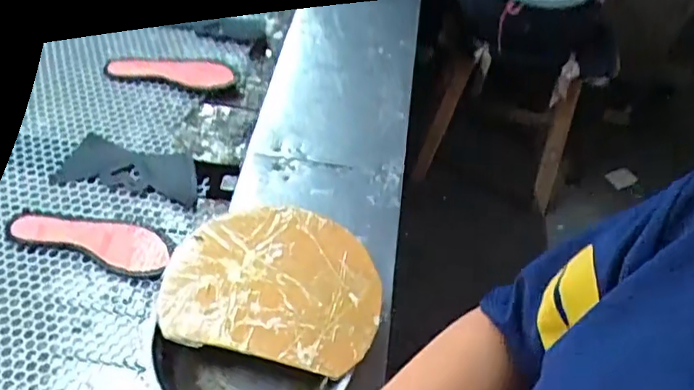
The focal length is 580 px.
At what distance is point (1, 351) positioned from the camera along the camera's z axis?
0.682m

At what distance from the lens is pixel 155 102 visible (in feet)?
3.200

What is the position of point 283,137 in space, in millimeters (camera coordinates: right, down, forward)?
(-100, -91, 910)

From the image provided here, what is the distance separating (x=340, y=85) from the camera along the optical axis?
101.9 centimetres

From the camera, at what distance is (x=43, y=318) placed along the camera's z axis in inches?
28.22

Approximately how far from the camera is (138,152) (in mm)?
886

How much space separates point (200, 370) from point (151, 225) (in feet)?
0.819

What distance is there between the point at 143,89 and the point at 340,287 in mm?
563

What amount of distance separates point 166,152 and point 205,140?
6.6cm

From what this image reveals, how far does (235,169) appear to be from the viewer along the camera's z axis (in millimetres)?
895

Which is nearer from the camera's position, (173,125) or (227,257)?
(227,257)

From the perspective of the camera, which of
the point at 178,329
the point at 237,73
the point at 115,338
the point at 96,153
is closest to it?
the point at 178,329

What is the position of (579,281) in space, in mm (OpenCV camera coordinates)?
(133, 50, 331)

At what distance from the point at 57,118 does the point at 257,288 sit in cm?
50.2

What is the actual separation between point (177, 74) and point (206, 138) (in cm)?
16.7

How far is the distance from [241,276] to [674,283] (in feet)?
1.615

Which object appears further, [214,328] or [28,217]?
[28,217]

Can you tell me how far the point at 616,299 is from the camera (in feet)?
0.857

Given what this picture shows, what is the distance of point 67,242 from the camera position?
0.771 m

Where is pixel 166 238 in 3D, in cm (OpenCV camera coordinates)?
(-24.8, 6.0, 79.4)

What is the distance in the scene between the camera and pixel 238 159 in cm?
89.8

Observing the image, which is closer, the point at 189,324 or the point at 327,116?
the point at 189,324

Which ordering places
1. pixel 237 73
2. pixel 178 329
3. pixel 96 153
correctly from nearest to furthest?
pixel 178 329
pixel 96 153
pixel 237 73
